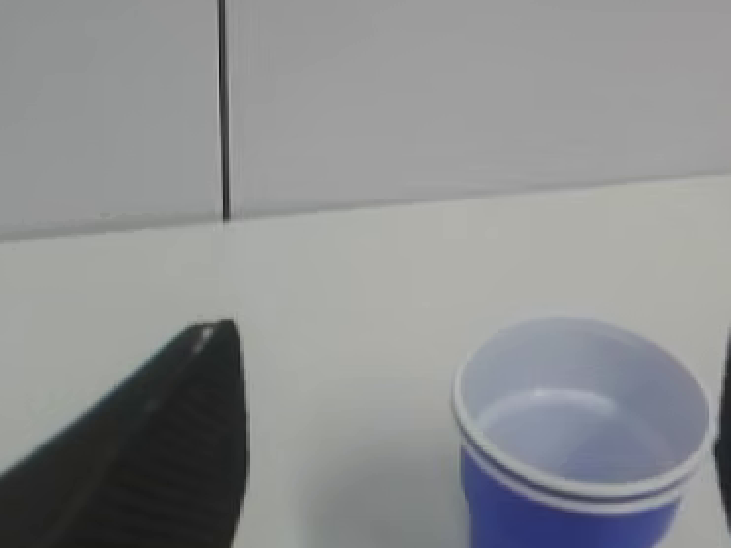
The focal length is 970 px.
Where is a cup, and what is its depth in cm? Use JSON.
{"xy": [576, 499], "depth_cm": 23.9}
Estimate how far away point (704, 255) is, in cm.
50.2
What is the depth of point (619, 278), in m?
0.475
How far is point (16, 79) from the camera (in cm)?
42.7
